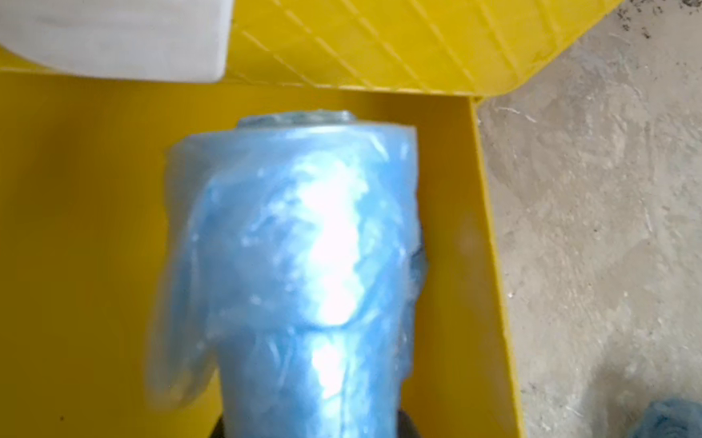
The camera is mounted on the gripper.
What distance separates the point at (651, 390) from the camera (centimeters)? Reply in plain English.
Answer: Relative to the camera, the point at (651, 390) sits at a depth of 22.0 cm.
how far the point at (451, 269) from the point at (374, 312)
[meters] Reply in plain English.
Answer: The point at (374, 312) lies at a distance from the point at (451, 269) of about 0.083 m.
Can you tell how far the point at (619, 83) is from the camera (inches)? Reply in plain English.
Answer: The camera sees the point at (619, 83) at a depth of 10.1 in.
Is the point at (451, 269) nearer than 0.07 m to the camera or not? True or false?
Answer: False
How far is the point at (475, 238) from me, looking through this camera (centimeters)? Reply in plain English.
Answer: The depth of the point at (475, 238) is 14.7 cm.
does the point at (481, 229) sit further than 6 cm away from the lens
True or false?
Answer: True
